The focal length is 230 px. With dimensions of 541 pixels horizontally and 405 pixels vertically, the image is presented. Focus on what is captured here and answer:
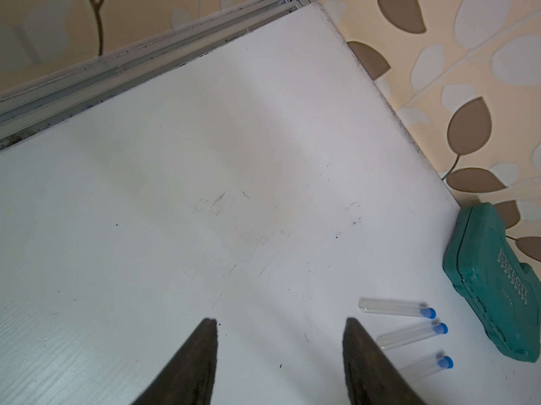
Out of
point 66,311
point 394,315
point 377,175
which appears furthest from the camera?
point 377,175

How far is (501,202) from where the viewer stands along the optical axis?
0.477 meters

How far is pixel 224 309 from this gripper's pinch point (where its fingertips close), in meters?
0.172

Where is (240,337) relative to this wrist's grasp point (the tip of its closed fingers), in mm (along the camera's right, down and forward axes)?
(-36, 87, 153)

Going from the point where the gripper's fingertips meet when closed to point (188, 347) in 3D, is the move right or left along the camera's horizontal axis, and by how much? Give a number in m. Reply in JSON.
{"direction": "left", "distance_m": 0.032}

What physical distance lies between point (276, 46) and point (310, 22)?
0.372 feet

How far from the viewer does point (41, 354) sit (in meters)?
0.187

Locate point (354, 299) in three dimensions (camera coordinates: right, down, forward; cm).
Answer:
(12.2, 13.1, 32.1)

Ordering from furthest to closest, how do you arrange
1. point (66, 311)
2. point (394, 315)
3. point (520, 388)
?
point (520, 388) > point (394, 315) > point (66, 311)

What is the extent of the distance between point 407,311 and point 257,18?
0.522 metres

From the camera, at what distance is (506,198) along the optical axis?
0.468 meters

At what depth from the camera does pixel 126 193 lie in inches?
9.27

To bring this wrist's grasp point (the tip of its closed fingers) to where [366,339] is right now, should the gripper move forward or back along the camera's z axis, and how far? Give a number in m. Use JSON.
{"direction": "back", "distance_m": 0.019}

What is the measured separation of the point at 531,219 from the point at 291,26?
62.1cm

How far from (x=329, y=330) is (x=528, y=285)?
49.8cm

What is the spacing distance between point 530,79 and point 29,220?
673mm

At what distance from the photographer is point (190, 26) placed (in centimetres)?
35.0

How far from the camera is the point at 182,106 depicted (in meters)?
0.279

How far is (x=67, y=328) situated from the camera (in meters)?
0.196

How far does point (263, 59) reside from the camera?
35.1cm

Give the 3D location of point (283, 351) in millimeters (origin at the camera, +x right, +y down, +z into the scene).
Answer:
(16, 162, 263)

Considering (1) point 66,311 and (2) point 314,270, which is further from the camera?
(2) point 314,270

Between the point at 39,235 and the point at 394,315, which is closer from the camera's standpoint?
the point at 39,235

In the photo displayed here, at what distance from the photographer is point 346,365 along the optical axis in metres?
0.088

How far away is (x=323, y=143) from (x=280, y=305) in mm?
236

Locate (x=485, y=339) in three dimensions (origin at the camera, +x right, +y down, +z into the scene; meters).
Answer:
(0.432, 0.259, 0.434)

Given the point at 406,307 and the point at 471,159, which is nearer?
the point at 406,307
